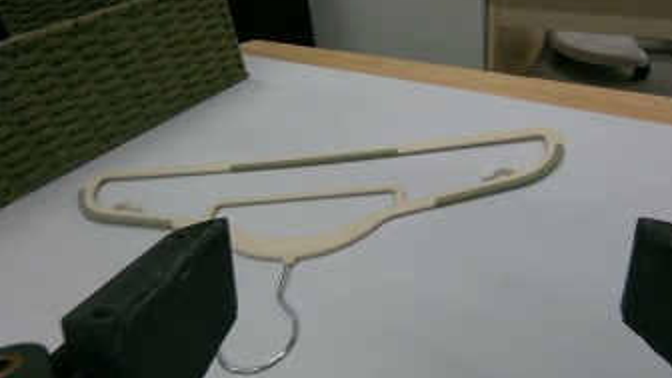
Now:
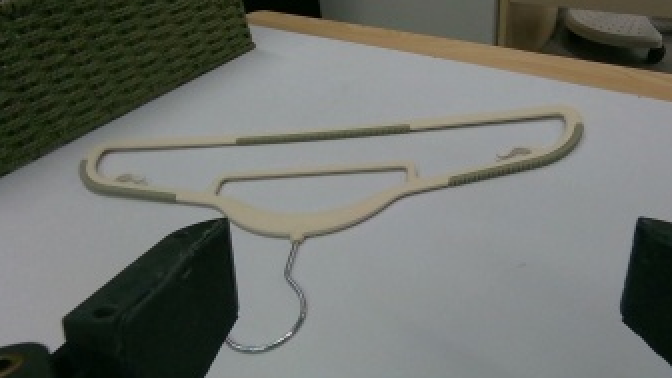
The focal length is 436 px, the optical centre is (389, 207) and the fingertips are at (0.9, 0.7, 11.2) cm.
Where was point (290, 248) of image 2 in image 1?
[282, 271]
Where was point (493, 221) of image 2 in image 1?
[478, 239]
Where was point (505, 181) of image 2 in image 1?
[489, 200]
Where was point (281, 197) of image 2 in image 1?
[273, 221]
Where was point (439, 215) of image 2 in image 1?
[426, 235]
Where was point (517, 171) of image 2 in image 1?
[501, 191]
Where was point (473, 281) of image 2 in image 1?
[461, 297]
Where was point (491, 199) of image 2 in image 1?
[476, 218]
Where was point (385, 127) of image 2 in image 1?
[373, 151]
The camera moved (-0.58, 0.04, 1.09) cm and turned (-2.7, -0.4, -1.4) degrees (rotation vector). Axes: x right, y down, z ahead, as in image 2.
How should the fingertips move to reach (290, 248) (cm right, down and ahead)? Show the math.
Match in image 1: (282, 271)
Lens distortion: small
With the camera's turn undone = (282, 271) rotated by (2.7, 0.4, 1.4) degrees = (285, 247)
Shift in x = 285 − 290 = -5 px, too small to triangulate
Estimated depth ≈ 27.4 cm
Right of the camera = (x − centre x) × depth ÷ focal length = (290 − 389) × 27.4 ÷ 436 = -6.2 cm
Down from the camera = (y − centre y) × depth ÷ focal length = (248 − 207) × 27.4 ÷ 436 = 2.6 cm
From the fingertips = (right, down, depth) − fingertips = (-6.2, 2.6, 27.4) − (0.9, 0.7, 11.2) = (-7.1, 1.9, 16.2) cm
Between the fingers? no
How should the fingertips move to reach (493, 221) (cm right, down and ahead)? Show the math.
Match in image 1: (478, 239)
Lens distortion: small, but the parallax is too slight for a reliable depth
Estimated depth ≈ 27.5 cm
Right of the camera = (x − centre x) × depth ÷ focal length = (493 − 389) × 27.5 ÷ 436 = 6.6 cm
Down from the camera = (y − centre y) × depth ÷ focal length = (221 − 207) × 27.5 ÷ 436 = 0.9 cm
From the fingertips = (right, down, depth) − fingertips = (6.6, 0.9, 27.5) − (0.9, 0.7, 11.2) = (5.7, 0.2, 16.3) cm
Between the fingers? no
